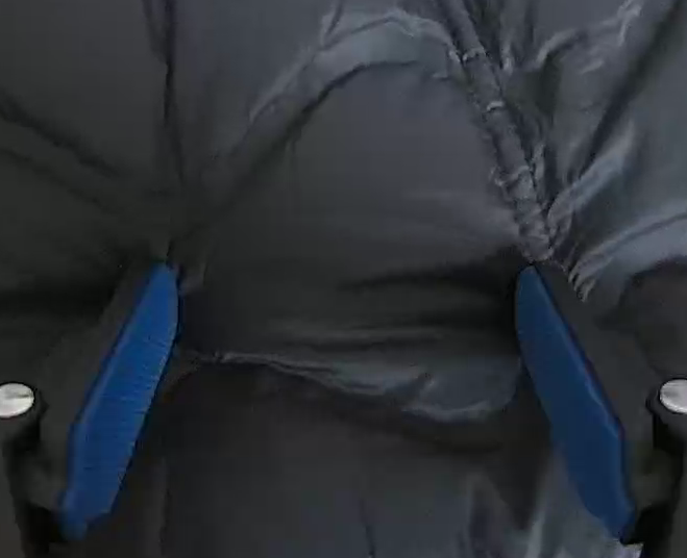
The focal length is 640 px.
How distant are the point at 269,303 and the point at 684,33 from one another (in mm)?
102

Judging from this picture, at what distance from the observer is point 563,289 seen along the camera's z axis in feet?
0.33

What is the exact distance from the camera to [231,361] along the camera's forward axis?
118 mm

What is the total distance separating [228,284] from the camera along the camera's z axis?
0.12 meters

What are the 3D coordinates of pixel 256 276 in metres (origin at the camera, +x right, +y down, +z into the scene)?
(-0.016, 0.000, 0.117)

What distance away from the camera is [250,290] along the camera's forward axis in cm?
11.6

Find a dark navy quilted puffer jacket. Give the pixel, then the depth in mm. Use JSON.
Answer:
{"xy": [328, 1], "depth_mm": 121}

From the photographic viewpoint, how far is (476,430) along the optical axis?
0.12 metres

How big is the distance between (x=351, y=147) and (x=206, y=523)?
7.5 cm

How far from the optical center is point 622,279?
0.373 ft

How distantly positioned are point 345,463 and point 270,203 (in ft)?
0.16

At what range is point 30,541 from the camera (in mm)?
58

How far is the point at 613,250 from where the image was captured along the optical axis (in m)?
0.11

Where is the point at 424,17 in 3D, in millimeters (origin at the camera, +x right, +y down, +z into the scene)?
(17, -52, 121)
